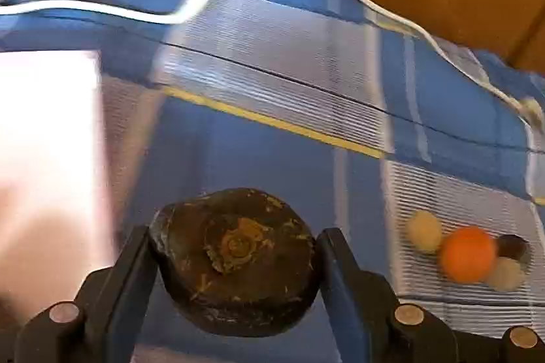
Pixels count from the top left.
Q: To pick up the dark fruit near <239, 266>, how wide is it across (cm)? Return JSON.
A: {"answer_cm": 4.1}
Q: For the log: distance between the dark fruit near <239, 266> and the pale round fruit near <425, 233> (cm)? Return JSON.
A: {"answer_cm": 17.7}
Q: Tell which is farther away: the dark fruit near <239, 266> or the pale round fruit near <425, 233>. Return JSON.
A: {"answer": "pale round fruit"}
